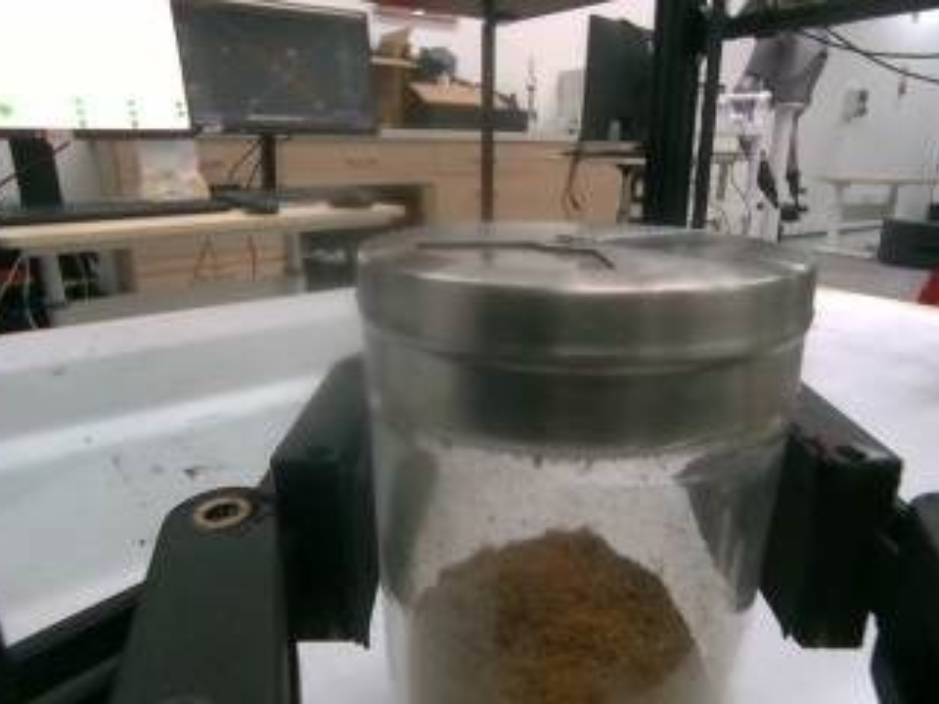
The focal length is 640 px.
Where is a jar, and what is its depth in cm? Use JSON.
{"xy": [585, 441], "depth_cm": 6.1}
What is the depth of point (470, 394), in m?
0.06
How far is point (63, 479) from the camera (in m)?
0.22
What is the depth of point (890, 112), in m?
5.64
